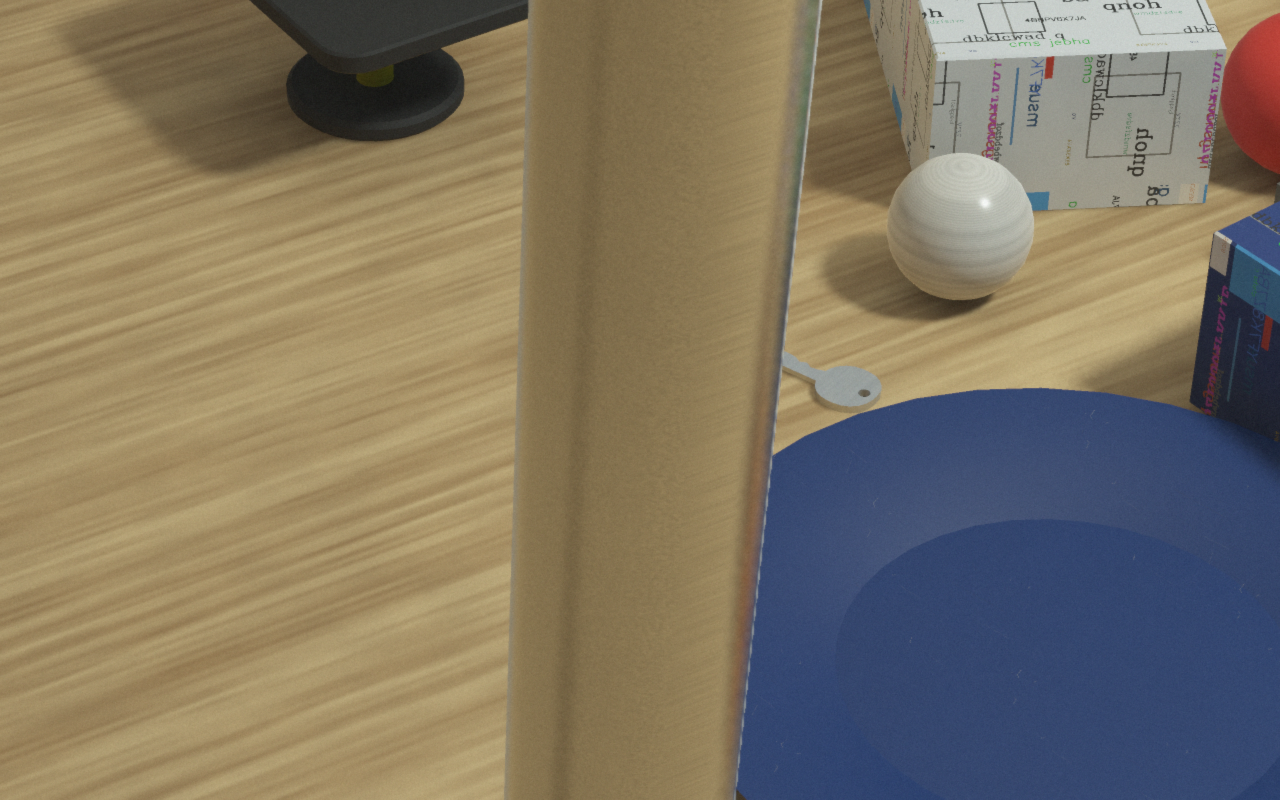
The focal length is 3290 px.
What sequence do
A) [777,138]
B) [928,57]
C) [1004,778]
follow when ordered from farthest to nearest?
1. [928,57]
2. [1004,778]
3. [777,138]

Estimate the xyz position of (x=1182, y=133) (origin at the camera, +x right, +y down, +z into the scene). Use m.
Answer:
(0.187, -0.092, 1.131)

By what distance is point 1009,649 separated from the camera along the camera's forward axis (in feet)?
3.152

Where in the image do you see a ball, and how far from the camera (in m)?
[960,226], 1.071 m

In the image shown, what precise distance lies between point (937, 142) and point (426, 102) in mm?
189

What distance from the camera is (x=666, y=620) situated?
1.708ft

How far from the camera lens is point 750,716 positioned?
36.39 inches

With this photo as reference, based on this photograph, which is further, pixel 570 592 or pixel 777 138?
pixel 570 592

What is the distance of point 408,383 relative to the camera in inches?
41.93

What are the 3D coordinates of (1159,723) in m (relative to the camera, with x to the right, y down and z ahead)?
(0.148, 0.092, 0.937)

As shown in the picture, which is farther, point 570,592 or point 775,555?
point 775,555

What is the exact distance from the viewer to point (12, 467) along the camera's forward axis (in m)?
1.029

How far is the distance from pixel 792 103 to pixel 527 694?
132mm

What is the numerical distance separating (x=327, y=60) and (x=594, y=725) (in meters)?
0.607

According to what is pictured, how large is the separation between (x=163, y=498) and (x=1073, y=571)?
0.919 feet

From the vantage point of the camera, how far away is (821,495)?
1.002 m

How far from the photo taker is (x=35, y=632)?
968 millimetres

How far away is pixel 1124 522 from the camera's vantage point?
1006 millimetres
